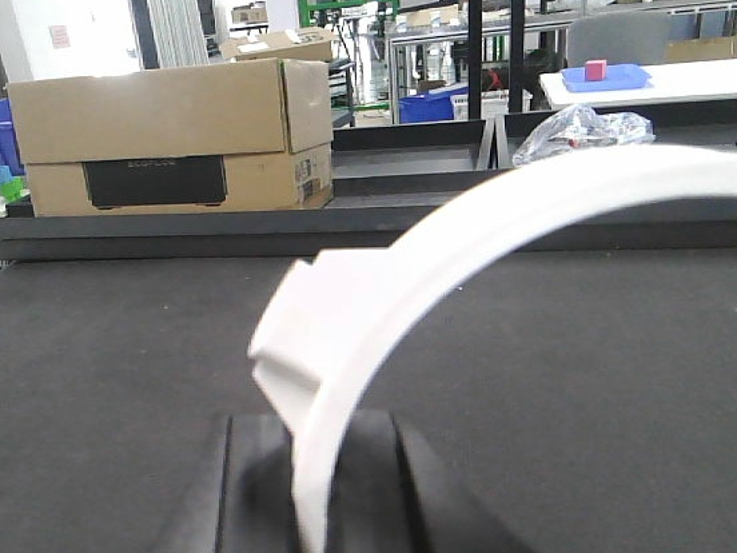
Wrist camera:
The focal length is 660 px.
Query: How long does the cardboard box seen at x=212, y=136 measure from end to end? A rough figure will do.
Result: 507mm
